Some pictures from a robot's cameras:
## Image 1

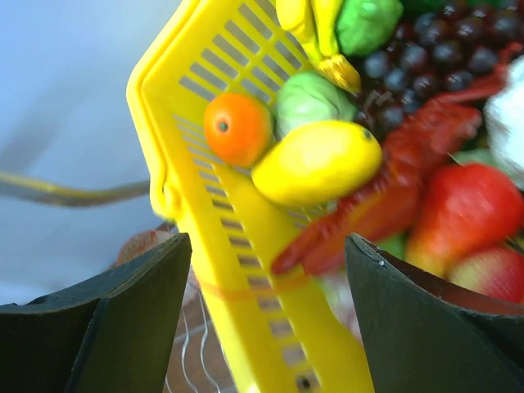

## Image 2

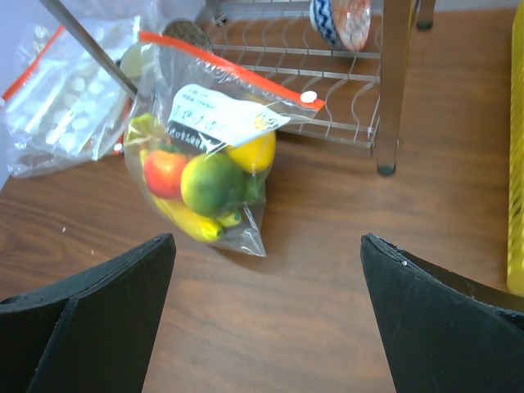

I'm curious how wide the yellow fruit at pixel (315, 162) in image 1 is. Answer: roughly 0.060 metres
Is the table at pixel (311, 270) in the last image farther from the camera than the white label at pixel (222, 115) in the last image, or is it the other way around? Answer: the table
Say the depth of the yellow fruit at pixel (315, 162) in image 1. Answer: roughly 0.226 metres
